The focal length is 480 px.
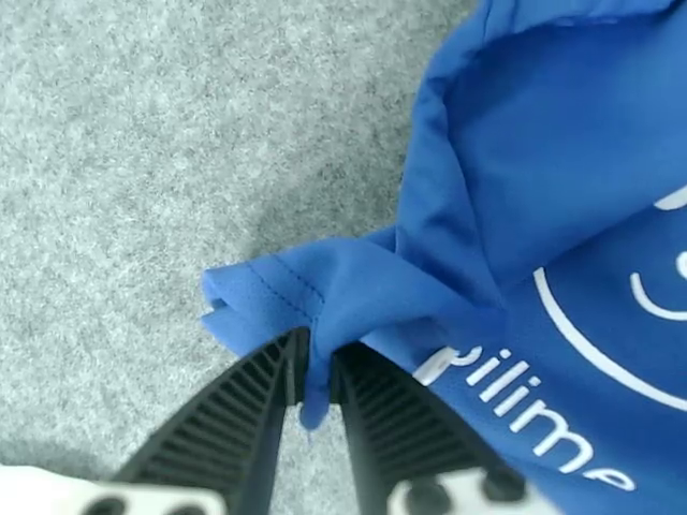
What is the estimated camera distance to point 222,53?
188 mm

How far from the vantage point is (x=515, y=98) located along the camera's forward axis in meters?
0.149

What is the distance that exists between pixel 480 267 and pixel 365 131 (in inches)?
2.60

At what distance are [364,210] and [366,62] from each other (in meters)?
0.053

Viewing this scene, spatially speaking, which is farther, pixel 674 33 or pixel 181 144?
pixel 181 144

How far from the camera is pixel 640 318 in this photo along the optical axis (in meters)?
0.147

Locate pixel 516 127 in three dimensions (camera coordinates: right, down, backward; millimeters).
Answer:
(54, -40, -149)

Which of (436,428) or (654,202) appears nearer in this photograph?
(436,428)

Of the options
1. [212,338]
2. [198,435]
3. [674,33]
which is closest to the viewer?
[198,435]

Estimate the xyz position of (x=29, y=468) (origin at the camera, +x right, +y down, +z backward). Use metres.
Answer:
(-0.133, 0.089, -0.205)

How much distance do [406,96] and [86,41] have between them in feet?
0.450

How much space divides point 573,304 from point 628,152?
4.7cm

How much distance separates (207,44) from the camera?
0.189 metres

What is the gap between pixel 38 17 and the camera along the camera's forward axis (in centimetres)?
20.9

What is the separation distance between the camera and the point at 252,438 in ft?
0.296

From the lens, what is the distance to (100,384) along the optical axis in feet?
0.683

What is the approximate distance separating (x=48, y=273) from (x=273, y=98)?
0.125 meters

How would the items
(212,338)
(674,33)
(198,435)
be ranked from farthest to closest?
(212,338) → (674,33) → (198,435)

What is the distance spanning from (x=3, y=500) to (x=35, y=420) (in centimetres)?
3.4

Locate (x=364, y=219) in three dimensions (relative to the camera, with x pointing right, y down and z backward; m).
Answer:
(0.008, -0.014, -0.176)

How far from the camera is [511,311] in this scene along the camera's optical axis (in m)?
0.153

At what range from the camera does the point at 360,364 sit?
0.118 meters

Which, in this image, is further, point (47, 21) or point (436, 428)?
point (47, 21)
